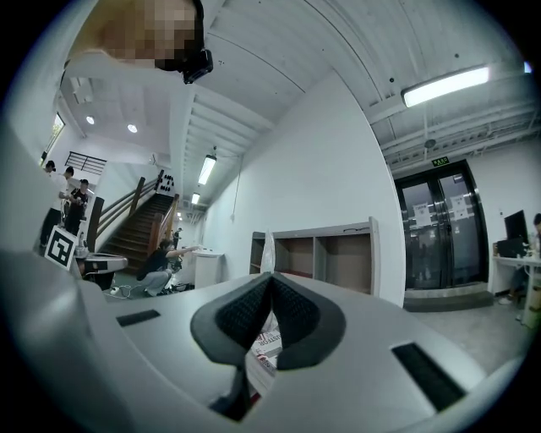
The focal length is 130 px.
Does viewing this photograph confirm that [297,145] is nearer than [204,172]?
Yes

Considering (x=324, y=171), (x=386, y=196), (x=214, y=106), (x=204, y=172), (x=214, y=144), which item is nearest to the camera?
(x=386, y=196)

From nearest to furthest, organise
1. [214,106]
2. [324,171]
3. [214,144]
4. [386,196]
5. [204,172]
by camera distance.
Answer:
[386,196], [324,171], [214,106], [214,144], [204,172]

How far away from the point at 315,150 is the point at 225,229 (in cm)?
201.3

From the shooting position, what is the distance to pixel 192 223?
4880 mm

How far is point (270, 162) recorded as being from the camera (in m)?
1.371

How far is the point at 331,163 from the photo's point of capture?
0.728 m

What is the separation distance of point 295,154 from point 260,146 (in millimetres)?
923

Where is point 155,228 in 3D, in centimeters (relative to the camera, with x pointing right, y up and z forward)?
(-232.1, -30.1, 200.4)

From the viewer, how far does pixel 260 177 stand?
1510 mm

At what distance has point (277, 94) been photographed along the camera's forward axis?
3.995 ft

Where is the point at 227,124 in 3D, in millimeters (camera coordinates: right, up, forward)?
(-718, 1412, 1730)

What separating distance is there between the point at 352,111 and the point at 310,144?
39.2 cm

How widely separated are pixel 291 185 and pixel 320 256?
2.029ft

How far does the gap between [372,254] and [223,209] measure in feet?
8.999

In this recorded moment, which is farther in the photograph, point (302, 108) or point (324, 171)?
point (302, 108)

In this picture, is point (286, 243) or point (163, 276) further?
point (163, 276)

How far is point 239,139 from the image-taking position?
2.051 m

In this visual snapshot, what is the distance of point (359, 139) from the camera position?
0.589m

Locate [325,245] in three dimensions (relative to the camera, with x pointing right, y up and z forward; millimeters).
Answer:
(263, -162, 610)

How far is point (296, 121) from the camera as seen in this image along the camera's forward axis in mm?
1139

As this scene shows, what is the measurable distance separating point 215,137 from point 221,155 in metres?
0.493

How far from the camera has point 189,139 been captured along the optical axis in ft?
6.597
